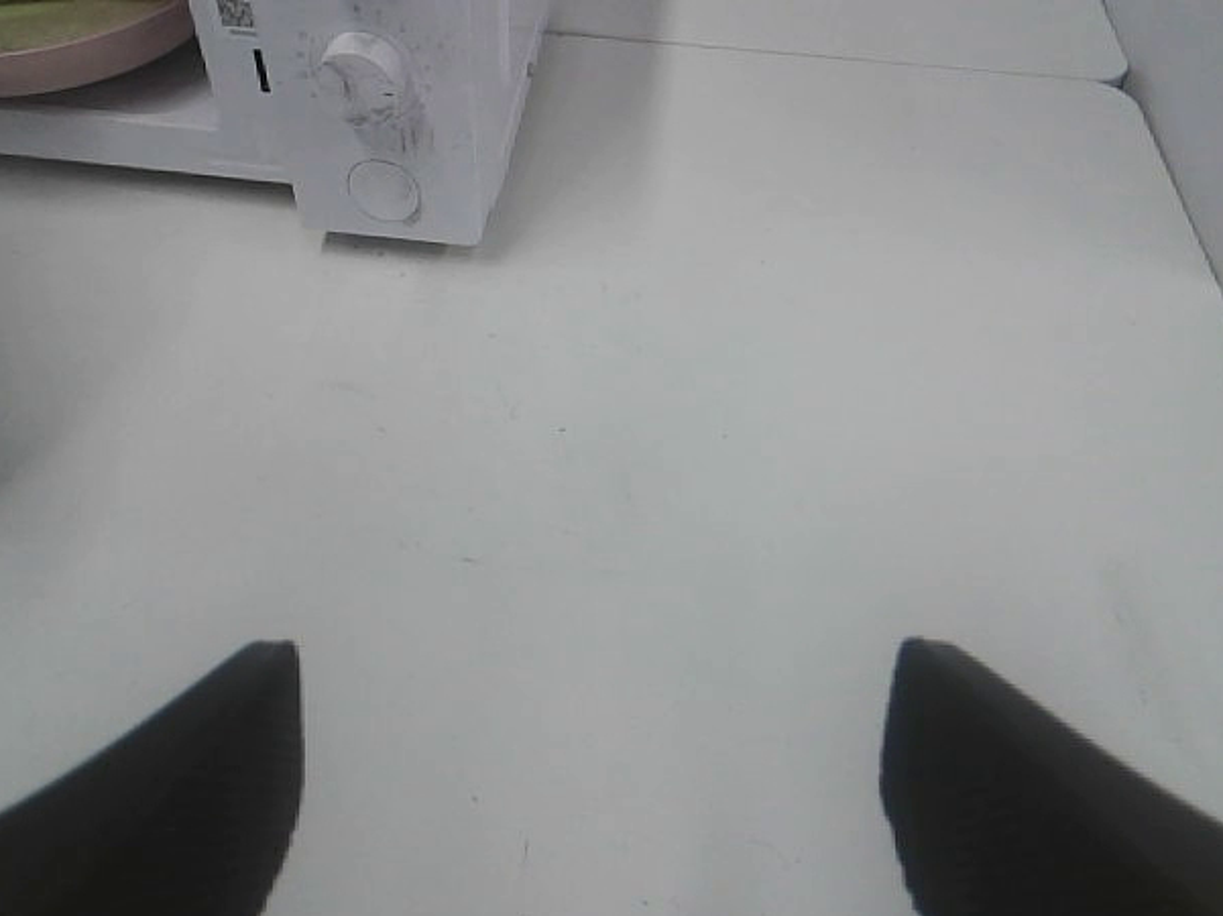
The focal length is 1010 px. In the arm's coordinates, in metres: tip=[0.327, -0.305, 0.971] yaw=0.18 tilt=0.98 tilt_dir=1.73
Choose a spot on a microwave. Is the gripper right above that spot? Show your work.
Microwave: at (379, 106)
Where the gripper would land: below the picture
Gap right in the picture ≈ -0.082 m
Gap up in the picture ≈ 0.333 m
Picture right, in the arm's axes = (cos(yaw), sin(yaw)) = (cos(0.18), sin(0.18)) = (0.984, 0.179)
Picture up, in the arm's axes = (-sin(yaw), cos(yaw)) = (-0.179, 0.984)
Move = gap right × picture right + gap up × picture up = -0.082 × (0.984, 0.179) + 0.333 × (-0.179, 0.984) = (-0.140, 0.313) m
New position = tip + move = (0.327, -0.305) + (-0.140, 0.313) = (0.187, 0.008) m
Distance to move = √((-0.140)² + 0.313²) = 0.343 m
Lined up (within 0.02 m)? 0.343 ≥ 0.02, so no
